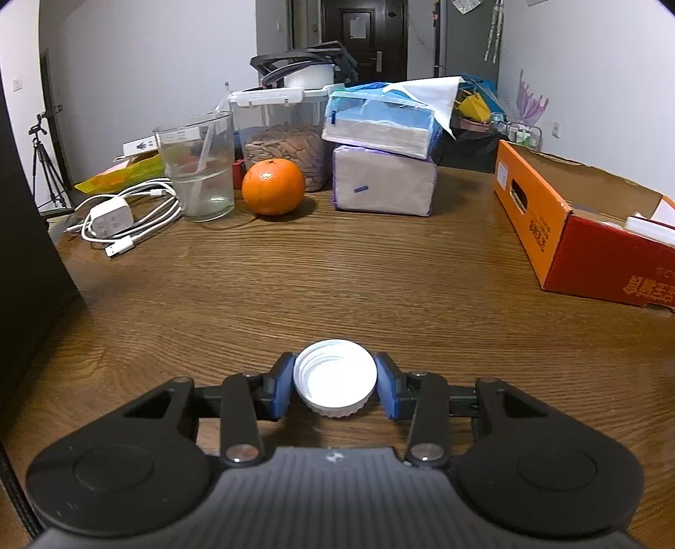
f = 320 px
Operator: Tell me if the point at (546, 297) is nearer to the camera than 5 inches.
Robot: No
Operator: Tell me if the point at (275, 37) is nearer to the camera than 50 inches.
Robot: No
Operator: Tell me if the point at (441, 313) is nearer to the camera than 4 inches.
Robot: No
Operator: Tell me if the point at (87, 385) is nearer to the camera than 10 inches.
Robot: Yes
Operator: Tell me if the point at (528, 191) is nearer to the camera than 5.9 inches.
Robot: No
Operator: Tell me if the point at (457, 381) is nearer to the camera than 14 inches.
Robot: Yes
